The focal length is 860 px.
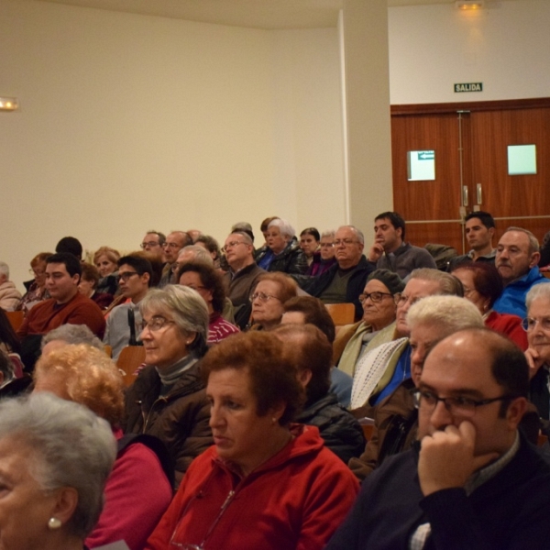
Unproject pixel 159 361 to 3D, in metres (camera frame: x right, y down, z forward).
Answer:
(-0.45, 0.33, 3.31)

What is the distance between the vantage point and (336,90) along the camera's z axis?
11.3 metres

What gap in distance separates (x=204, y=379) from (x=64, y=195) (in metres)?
8.30

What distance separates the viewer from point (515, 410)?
1752 mm

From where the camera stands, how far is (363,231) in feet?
26.9

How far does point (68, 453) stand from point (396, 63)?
369 inches

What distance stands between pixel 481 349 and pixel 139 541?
3.70 ft

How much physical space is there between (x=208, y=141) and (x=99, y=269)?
9.84ft

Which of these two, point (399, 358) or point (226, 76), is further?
point (226, 76)

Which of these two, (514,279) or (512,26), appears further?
(512,26)

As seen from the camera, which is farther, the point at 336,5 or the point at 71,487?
the point at 336,5

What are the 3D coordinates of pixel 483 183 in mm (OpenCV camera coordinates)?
(2632, -1151, 10836)

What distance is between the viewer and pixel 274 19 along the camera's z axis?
1081cm

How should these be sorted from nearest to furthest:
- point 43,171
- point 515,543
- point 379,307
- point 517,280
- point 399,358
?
1. point 515,543
2. point 399,358
3. point 379,307
4. point 517,280
5. point 43,171

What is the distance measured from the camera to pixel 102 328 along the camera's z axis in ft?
18.4

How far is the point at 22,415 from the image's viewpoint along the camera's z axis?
5.76ft

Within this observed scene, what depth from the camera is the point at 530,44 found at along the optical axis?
34.2 ft

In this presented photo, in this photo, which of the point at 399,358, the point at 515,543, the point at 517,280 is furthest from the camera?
the point at 517,280

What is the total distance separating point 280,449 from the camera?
2264mm

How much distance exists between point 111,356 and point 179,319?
1.81 m

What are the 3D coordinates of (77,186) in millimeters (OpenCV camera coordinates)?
(-2386, -1068, 10367)

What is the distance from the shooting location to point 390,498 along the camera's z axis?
189 centimetres

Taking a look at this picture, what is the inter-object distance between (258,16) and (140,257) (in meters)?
5.79
